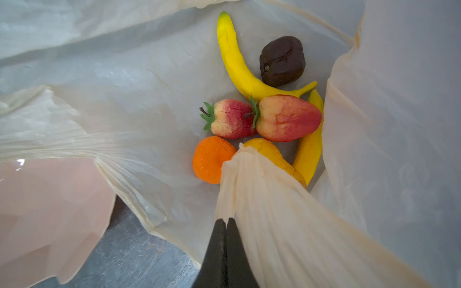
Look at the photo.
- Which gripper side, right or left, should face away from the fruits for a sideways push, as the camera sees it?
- left
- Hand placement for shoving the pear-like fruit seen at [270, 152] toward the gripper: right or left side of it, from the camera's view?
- right
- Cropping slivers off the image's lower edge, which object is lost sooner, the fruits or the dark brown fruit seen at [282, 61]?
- the fruits
